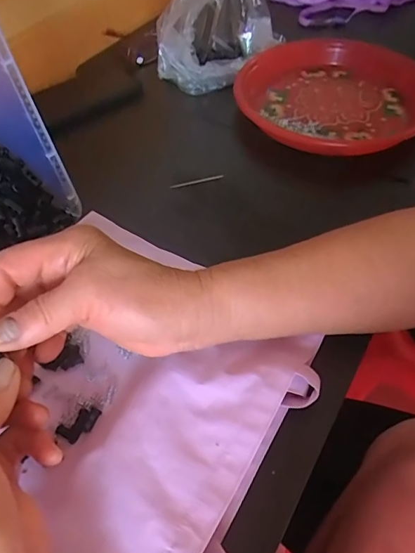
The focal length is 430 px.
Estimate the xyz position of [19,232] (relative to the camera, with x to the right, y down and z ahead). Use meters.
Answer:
(-0.168, -0.038, 0.392)

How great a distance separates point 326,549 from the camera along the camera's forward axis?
364 mm

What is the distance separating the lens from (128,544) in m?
0.244

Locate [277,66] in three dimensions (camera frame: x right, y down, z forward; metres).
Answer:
(0.091, -0.271, 0.566)

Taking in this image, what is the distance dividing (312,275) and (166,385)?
125mm

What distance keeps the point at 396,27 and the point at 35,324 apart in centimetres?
88.6

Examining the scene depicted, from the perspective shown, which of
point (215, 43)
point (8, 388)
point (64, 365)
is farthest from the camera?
point (215, 43)

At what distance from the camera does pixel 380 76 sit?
0.573m

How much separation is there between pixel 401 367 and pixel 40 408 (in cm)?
56.5

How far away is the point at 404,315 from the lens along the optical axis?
312mm

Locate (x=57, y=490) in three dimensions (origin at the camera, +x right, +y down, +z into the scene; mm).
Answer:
(-94, 135, 272)

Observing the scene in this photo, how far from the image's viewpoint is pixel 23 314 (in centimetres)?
24.4

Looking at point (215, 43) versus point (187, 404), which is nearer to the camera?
point (187, 404)

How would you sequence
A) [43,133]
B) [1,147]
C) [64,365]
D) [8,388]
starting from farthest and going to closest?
1. [1,147]
2. [43,133]
3. [64,365]
4. [8,388]

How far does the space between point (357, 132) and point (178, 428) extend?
39.3cm

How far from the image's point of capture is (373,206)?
1.694ft

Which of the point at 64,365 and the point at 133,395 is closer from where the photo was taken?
the point at 133,395

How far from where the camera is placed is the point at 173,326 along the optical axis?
25.7cm

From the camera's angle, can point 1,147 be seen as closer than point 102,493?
No

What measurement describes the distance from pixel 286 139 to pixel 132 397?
0.327 m

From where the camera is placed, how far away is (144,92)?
58.4 centimetres

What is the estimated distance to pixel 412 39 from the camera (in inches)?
34.85

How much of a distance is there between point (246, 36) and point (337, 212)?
257 millimetres
